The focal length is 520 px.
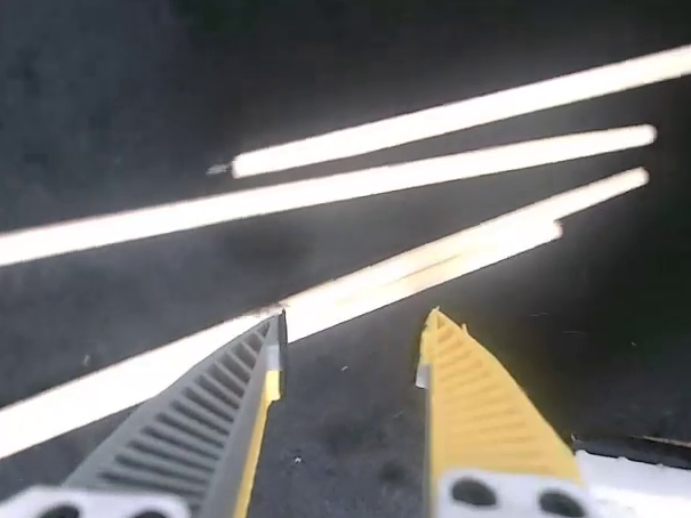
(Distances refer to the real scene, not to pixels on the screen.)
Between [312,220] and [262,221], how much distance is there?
13 mm

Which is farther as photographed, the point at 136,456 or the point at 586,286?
the point at 586,286

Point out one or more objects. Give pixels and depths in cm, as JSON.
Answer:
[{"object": "chopsticks", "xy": [444, 169], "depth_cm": 12.9}]

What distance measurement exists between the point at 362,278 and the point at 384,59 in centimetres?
5.7

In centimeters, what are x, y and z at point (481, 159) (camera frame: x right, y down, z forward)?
(3.4, -2.5, 12.9)

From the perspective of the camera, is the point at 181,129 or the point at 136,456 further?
the point at 181,129

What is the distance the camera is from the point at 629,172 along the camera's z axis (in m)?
0.131

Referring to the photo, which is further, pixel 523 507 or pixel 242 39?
pixel 242 39

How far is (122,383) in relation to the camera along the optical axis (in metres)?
0.153

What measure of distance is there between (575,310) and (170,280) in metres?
0.113

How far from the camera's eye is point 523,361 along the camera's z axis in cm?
15.7

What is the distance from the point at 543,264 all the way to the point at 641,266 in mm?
27

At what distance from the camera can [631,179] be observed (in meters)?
0.132

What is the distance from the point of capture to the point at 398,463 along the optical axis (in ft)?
0.564

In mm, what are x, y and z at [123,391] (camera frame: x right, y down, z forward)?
(-66, 40, 155)

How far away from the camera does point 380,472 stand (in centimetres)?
17.3

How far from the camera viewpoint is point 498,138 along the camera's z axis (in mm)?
127

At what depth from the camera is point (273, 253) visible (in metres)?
0.138
